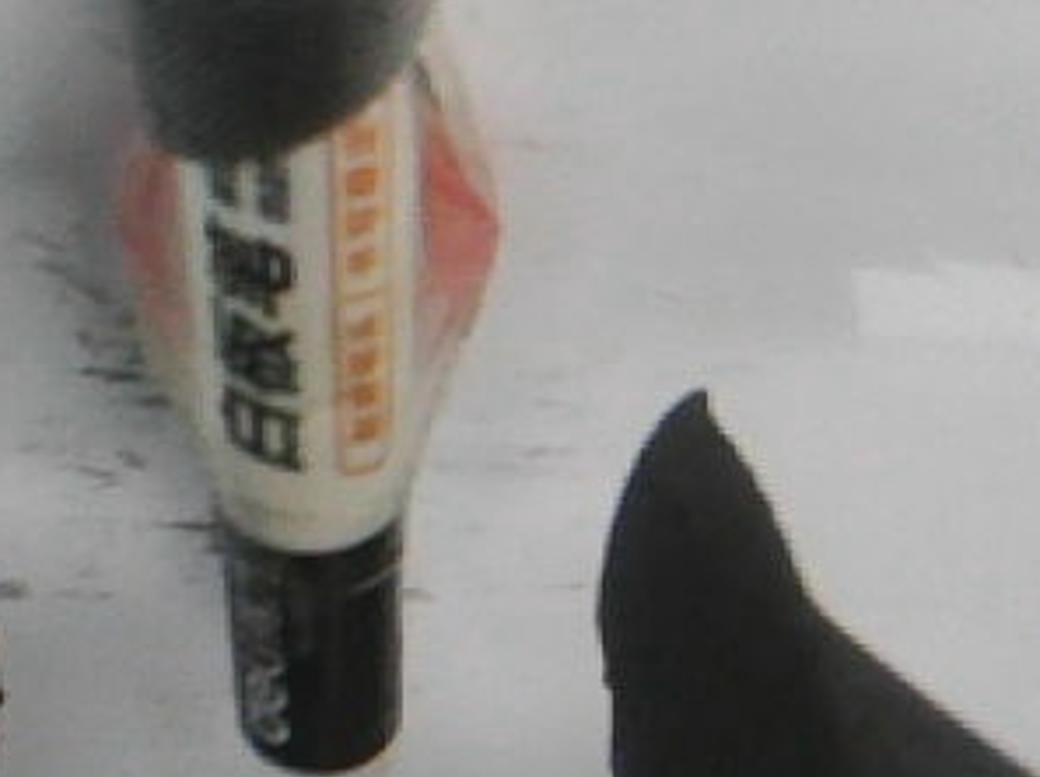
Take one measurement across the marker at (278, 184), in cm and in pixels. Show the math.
True span ≈ 2.8 cm
Edge pixels: (125, 193), (485, 173)
Span in the image = √((485 - 125)² + (193 - 173)²) = 361 px
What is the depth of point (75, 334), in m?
0.151
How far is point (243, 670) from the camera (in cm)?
14.1
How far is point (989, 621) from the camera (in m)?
0.169
